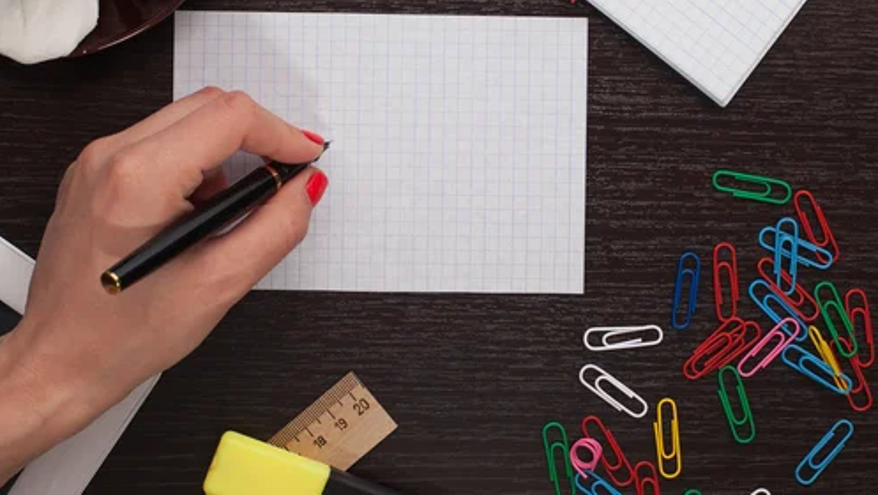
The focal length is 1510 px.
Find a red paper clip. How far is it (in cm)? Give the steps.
Location: (866, 322)
Endpoints: (852, 289), (871, 365)
Apparent span = √((871 − 852)² + (365 − 289)²) = 78 px
Physical span ≈ 2.9 cm
Depth = focal length × physical span ÷ apparent span = 1510 × 2.9 ÷ 78 = 56.1 cm
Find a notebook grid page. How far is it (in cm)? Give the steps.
Location: (419, 144)
Endpoints: (175, 34), (582, 214)
Apparent span = √((582 − 175)² + (214 − 34)²) = 445 px
Physical span ≈ 16.3 cm
Depth = focal length × physical span ÷ apparent span = 1510 × 16.3 ÷ 445 = 55.3 cm
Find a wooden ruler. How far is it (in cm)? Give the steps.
Location: (338, 426)
Endpoints: (272, 444), (384, 409)
Apparent span = √((384 − 272)² + (444 − 409)²) = 117 px
Physical span ≈ 4.3 cm
Depth = focal length × physical span ÷ apparent span = 1510 × 4.3 ÷ 117 = 55.5 cm
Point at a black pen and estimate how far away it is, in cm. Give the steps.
Location: (202, 223)
Endpoints: (103, 285), (327, 142)
Apparent span = √((327 − 103)² + (285 − 142)²) = 266 px
Physical span ≈ 8.4 cm
Depth = focal length × physical span ÷ apparent span = 1510 × 8.4 ÷ 266 = 47.7 cm
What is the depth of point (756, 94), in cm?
55.2
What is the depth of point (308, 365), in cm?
55.2
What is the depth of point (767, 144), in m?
0.55
